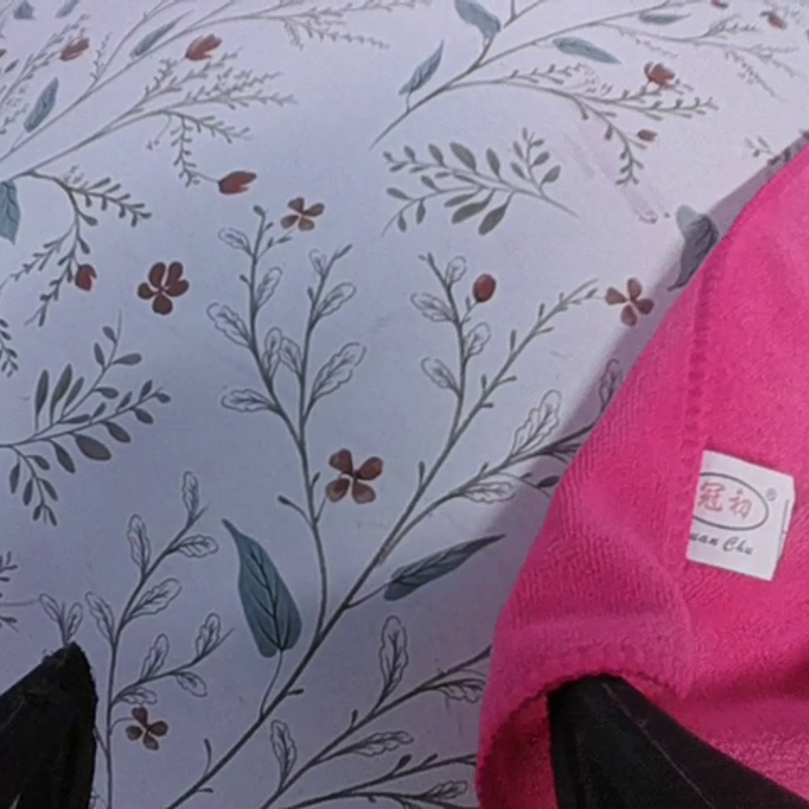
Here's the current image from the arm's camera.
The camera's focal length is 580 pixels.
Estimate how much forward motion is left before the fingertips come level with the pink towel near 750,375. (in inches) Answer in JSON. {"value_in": 1.7}
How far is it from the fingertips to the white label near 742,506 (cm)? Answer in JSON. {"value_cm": 10.2}
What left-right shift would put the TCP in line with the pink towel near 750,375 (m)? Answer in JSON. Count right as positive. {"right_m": 0.106}
